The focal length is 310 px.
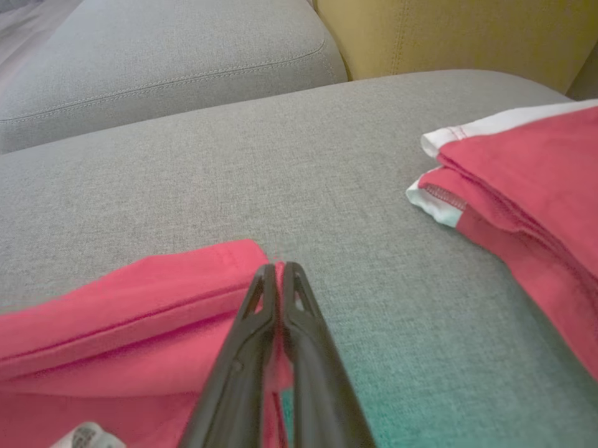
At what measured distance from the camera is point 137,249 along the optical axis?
0.16 metres

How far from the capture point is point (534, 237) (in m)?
0.12

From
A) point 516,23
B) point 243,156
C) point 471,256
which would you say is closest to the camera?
point 471,256

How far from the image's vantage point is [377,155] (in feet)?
0.69

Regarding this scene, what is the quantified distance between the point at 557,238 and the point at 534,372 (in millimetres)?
54

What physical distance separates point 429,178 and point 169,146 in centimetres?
18.9

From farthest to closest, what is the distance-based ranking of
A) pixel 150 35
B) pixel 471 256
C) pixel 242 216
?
pixel 150 35, pixel 242 216, pixel 471 256

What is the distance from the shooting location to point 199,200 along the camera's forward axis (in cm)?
18.7

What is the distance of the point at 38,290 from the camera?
0.478ft

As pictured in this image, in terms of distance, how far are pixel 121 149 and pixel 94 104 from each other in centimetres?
24.4

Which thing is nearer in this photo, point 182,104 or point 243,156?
point 243,156

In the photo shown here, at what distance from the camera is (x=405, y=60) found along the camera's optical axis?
406mm

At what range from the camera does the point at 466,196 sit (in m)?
0.14

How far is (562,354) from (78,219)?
0.843ft

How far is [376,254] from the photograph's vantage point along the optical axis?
0.510 feet

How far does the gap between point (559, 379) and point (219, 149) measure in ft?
0.74

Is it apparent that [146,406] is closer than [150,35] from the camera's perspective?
Yes

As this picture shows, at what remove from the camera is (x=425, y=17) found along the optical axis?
36.8cm

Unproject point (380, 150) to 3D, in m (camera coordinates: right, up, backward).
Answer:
(0.054, 0.049, -0.214)

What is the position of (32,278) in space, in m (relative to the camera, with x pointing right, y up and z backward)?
(-0.144, -0.029, -0.151)

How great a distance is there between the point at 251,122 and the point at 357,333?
196 mm

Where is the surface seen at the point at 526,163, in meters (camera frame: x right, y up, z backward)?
(0.098, 0.026, -0.140)
